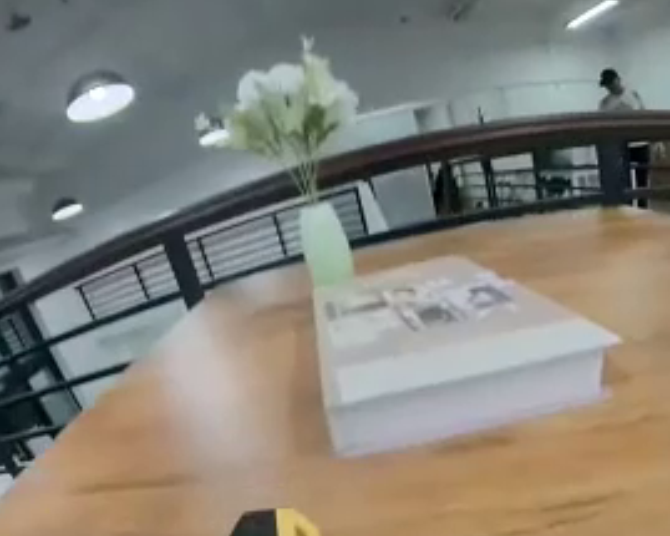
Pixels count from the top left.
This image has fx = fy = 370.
If you measured straight from the surface at (322, 248) to the black railing at (207, 243) with a ruler, what would you get? Measure in m. Just the number. 7.05
Range to the black railing at (207, 243)? Measure in m. Just the number. 7.11
Would you say the surface at (322, 248) or the surface at (70, 143) is farther from the camera? surface at (70, 143)
How much distance separates the camera from the surface at (170, 185)? Measure in m. Just the number. 6.65
